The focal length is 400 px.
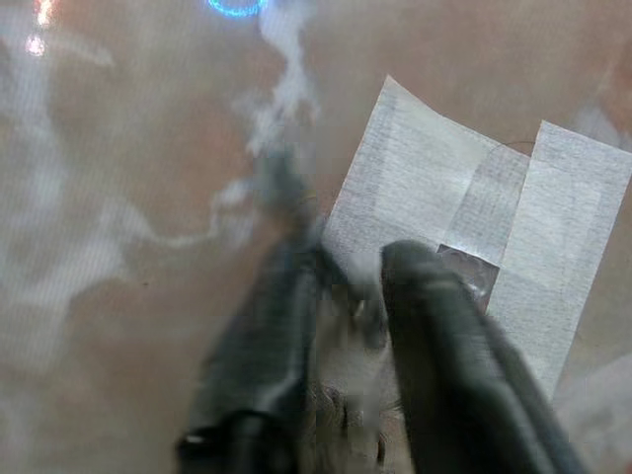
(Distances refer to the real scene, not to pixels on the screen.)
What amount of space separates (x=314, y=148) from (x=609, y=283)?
109 millimetres

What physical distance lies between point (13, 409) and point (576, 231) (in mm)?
169

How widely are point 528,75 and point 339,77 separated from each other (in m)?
0.059

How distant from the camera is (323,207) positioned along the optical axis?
11.3 cm

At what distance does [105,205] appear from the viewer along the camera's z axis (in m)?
0.104

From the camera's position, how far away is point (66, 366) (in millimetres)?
102

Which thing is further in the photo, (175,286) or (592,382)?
(592,382)

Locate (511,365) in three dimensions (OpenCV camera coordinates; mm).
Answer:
(30, 20, 62)

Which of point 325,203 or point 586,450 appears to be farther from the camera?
point 586,450

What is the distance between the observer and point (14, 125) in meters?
0.097

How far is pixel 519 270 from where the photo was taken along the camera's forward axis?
12.7cm

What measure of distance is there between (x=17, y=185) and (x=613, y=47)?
6.83 inches

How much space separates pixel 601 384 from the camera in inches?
5.59

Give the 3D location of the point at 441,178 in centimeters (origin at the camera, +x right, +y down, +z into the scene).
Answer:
(3.7, -1.7, 11.9)

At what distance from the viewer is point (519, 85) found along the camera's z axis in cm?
12.0

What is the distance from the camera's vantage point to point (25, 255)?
0.329ft
